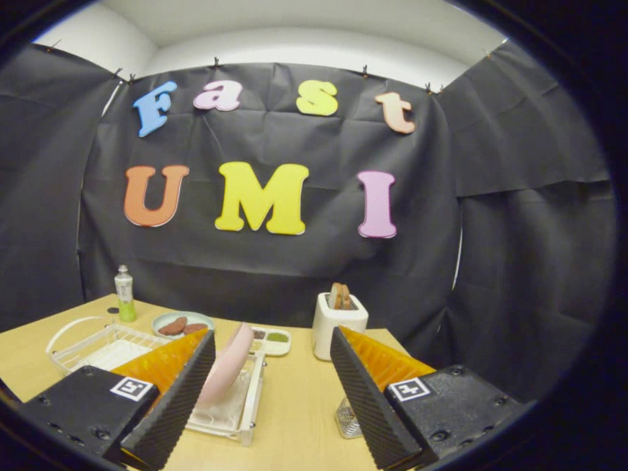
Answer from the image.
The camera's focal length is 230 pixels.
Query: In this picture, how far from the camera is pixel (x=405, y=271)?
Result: 88.8 cm
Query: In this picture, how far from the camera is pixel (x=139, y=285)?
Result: 72.0 cm
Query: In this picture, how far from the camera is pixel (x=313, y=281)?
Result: 83.0 cm
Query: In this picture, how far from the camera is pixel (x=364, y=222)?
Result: 86.5 cm
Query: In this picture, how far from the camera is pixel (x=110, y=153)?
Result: 67.3 cm
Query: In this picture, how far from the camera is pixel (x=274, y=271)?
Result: 81.1 cm
